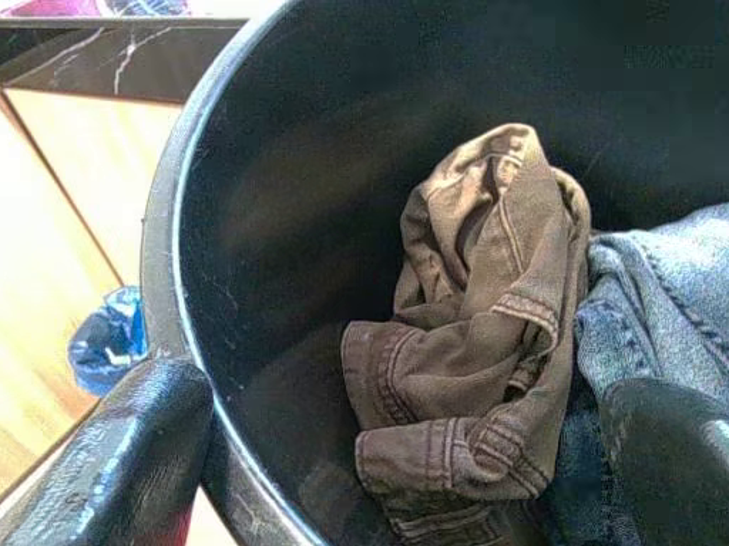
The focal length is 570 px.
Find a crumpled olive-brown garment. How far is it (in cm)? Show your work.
Position in the image: (464, 343)
Edges: (346, 329), (572, 374)
Span in the image = sqrt((572 - 346)^2 + (374 - 329)^2) = 230 px
Actual span ≈ 9.4 cm
Distance = focal length * actual span / span in the image = 570 * 9.4 / 230 = 23.3 cm
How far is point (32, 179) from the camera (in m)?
0.949
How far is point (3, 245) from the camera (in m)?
0.940
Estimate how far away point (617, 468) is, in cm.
9.8
